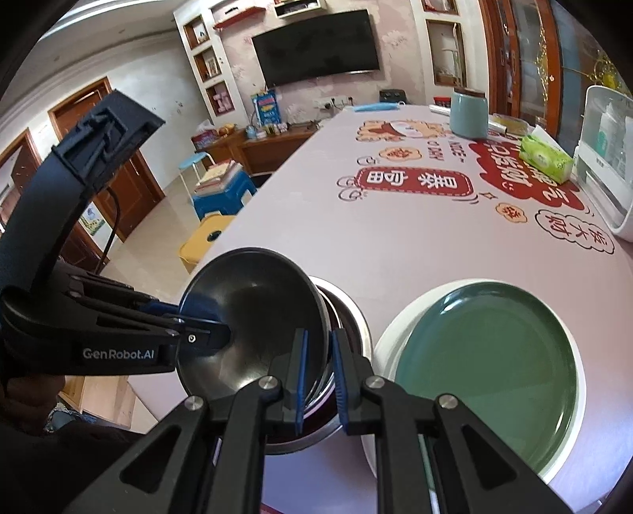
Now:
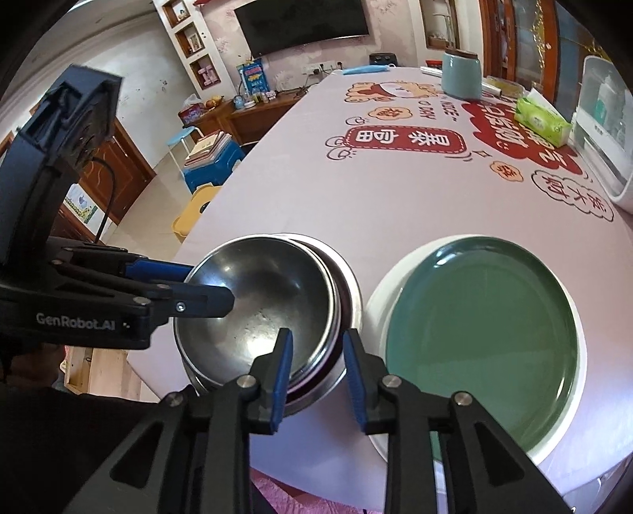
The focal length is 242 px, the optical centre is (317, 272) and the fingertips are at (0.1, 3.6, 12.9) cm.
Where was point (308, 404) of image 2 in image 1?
[313, 442]
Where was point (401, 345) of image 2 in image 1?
[409, 383]
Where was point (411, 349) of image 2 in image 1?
[418, 389]
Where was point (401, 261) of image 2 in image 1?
[410, 306]
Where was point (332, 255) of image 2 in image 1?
[341, 297]
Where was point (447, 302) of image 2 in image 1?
[453, 345]
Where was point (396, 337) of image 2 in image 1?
[404, 376]
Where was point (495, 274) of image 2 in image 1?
[499, 317]
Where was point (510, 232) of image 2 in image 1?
[514, 274]
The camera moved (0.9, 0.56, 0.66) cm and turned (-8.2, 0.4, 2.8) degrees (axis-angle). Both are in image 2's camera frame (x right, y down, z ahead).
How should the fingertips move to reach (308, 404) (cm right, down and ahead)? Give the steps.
In image 1: (313, 442)
Lens distortion: too large to triangulate
Depth ~ 12.9 cm
Right of the camera ~ -0.5 cm
Down from the camera ~ 7.9 cm
From the fingertips = (right, down, depth) - fingertips = (-0.5, 7.9, 12.9) - (0.1, 3.6, 12.9) = (-0.6, 4.3, 0.0) cm
Is that point where the fingertips would close? no
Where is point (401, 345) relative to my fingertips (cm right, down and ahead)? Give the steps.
In image 1: (409, 383)
Lens distortion: too large to triangulate
Depth ~ 15.4 cm
Right of the camera ~ 5.8 cm
Down from the camera ~ 5.0 cm
From the fingertips = (right, down, depth) - fingertips = (5.8, 5.0, 15.4) - (0.1, 3.6, 12.9) = (5.7, 1.4, 2.5) cm
Is that point where the fingertips would close? no
